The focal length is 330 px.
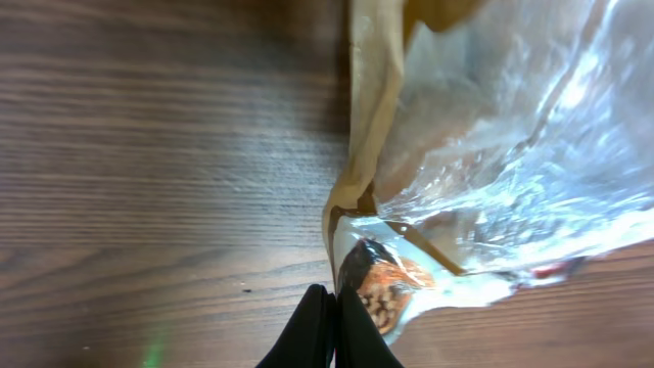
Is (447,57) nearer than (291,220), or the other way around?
(447,57)

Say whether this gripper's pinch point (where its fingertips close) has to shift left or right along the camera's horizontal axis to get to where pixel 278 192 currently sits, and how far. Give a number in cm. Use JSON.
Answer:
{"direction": "left", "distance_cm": 1.8}

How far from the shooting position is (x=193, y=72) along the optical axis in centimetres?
9.3

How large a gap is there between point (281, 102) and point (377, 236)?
57 mm

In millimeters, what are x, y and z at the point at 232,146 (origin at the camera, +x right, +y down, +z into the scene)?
(-32, -13, 111)

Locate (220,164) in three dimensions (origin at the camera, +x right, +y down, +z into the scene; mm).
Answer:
(-37, -7, 115)

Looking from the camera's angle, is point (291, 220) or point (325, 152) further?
point (291, 220)

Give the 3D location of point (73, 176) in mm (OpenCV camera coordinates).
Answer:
(-88, -3, 114)

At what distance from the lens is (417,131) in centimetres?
10.4

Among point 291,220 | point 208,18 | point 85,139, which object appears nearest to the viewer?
point 208,18

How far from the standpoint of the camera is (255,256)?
0.492 feet

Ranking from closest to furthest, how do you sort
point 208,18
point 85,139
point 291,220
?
1. point 208,18
2. point 85,139
3. point 291,220

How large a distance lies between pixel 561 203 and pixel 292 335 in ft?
0.40

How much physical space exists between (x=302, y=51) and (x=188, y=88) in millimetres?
35

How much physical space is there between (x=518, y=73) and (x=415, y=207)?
0.05 m

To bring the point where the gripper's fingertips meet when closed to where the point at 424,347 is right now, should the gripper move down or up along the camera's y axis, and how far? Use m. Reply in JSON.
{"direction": "down", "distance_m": 0.079}

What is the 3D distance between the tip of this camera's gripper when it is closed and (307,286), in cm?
7.7

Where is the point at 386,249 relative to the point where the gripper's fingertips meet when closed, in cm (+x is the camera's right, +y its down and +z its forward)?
(2.2, -1.0, 2.5)

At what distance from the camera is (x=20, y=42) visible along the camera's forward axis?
3.35 inches

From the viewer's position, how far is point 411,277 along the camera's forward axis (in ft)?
0.42

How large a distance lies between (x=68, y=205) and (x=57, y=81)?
0.05 m

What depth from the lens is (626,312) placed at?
21.7 centimetres

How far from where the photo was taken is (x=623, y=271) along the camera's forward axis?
183 millimetres

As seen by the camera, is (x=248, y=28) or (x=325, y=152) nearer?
(x=248, y=28)

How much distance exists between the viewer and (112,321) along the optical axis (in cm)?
17.9

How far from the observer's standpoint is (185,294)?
0.17 m

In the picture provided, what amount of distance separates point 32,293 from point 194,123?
0.13m
